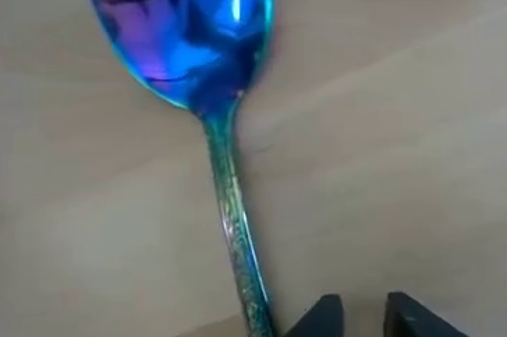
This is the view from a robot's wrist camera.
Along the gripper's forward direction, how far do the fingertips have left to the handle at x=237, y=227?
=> ~1.1 centimeters
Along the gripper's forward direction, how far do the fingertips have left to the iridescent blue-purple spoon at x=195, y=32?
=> ~2.1 centimeters
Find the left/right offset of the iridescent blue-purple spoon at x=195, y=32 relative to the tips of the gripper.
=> left: 3.8 centimeters
